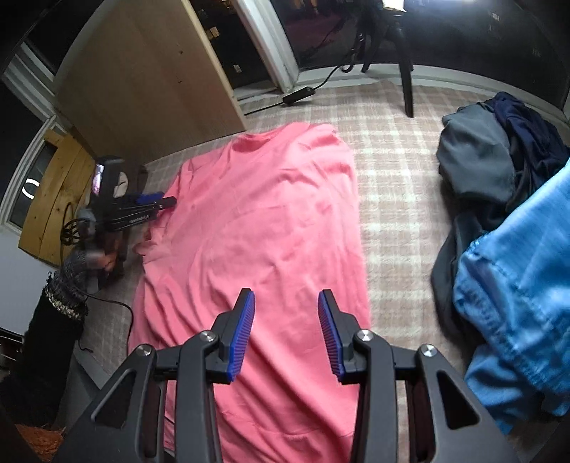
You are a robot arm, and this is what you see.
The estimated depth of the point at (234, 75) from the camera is 41.6 centimetres.
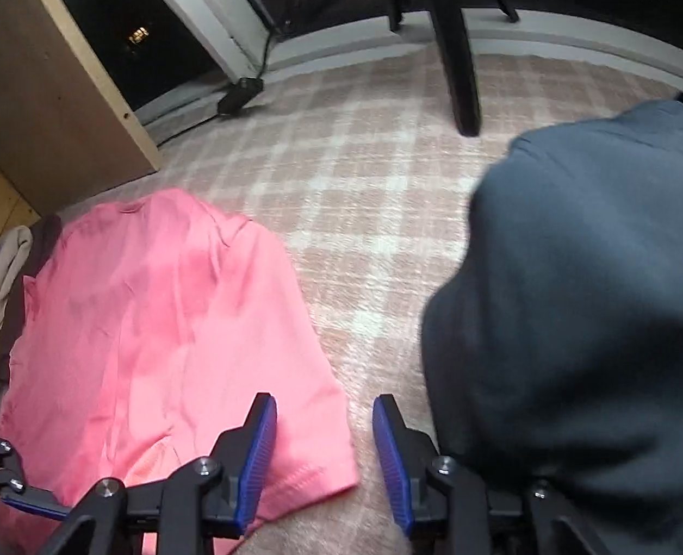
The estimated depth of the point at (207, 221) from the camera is 19.7 centimetres.
